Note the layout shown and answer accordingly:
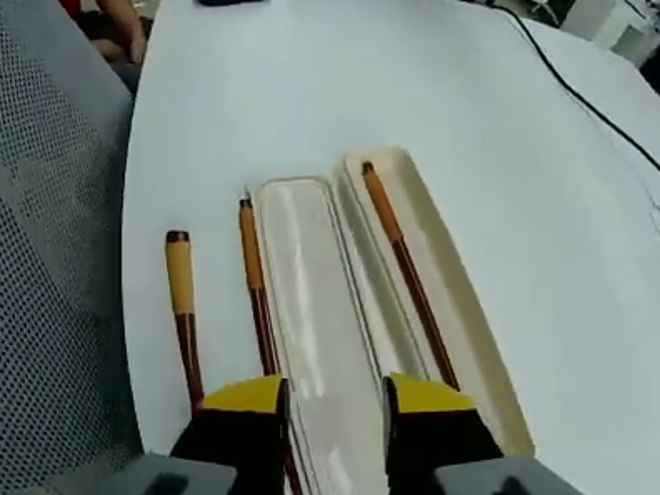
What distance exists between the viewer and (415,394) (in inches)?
3.80

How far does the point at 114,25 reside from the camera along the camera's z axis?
0.613 m

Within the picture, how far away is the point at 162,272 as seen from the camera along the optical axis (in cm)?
20.2

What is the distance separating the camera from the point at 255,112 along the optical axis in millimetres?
272

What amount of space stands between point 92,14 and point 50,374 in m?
0.970

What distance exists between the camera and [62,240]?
178mm

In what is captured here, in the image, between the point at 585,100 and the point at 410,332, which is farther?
the point at 585,100

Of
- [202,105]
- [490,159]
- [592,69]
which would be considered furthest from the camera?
[592,69]

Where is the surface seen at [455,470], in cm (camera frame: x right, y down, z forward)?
(2.6, 4.7, 6.0)

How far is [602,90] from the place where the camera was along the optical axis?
18.24 inches

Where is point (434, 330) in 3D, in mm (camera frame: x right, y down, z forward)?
(64, 52, 207)

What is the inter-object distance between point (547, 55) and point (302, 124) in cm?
49.4

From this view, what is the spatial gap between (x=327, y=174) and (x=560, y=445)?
27.4cm

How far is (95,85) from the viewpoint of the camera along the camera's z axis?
220mm

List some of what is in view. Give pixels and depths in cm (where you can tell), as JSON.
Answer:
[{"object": "wooden-handled spoon", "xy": [182, 315], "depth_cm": 18.7}, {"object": "black cable", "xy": [610, 124]}, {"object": "pale cutlery case", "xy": [469, 315], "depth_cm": 20.9}, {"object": "white table", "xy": [327, 82], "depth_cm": 30.4}]

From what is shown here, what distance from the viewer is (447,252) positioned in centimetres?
22.3

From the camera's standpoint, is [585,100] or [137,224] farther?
[585,100]

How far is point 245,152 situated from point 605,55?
944mm
